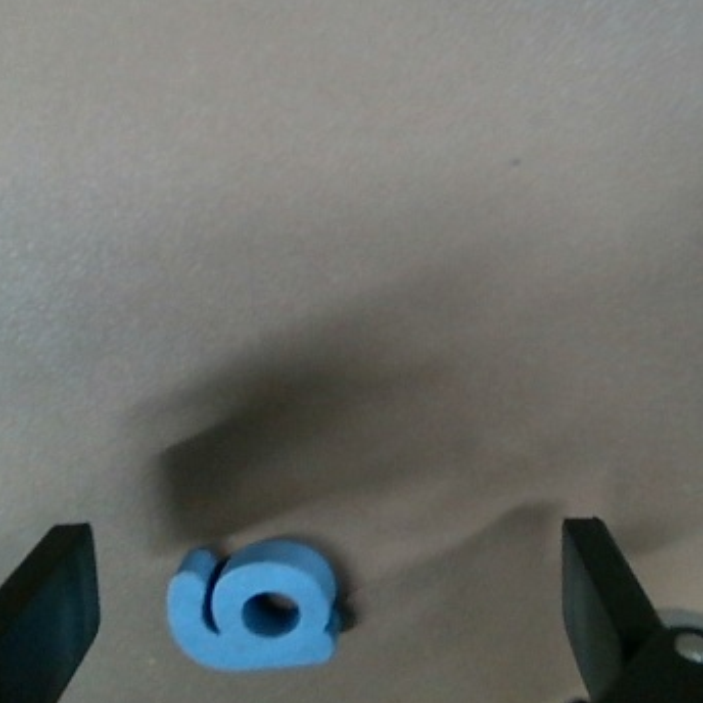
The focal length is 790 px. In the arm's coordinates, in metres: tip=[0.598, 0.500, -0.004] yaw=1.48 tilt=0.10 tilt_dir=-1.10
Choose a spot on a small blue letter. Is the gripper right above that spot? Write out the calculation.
Small blue letter: pixel (258, 612)
Going straight down, the gripper lands at: (330, 532)
Error right in the picture ≈ -0.015 m
Error up in the picture ≈ -0.015 m
Picture right, in the arm's axes = (cos(yaw), sin(yaw)) = (cos(1.48), sin(1.48)) = (0.091, 0.996)
Picture up, in the arm's axes = (-sin(yaw), cos(yaw)) = (-0.996, 0.091)
Move = error right × picture right + error up × picture up = -0.015 × (0.091, 0.996) + (-0.015) × (-0.996, 0.091) = (0.014, -0.016) m
Goal = tip + move = (0.598, 0.500) + (0.014, -0.016) = (0.612, 0.484) m
Distance to move = √(0.014² + (-0.016)²) = 0.021 m
Lined up (within 0.02 m)? 0.021 ≥ 0.02, so no
